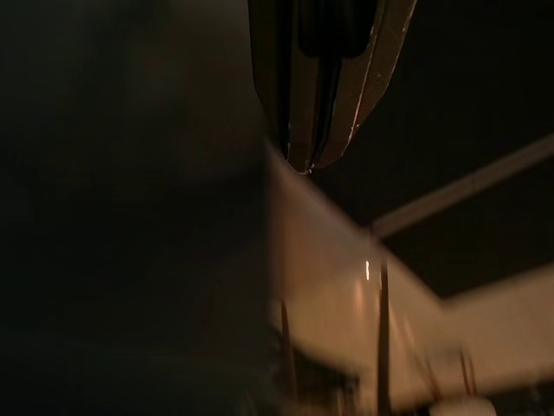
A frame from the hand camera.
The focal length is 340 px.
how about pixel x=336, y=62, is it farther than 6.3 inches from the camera no
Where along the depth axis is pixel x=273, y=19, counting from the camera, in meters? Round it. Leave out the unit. 0.06
